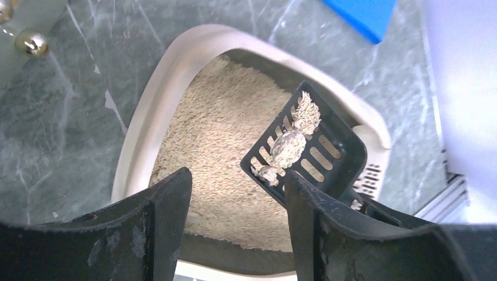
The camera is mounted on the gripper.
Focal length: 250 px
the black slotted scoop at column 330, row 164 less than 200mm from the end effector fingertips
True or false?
true
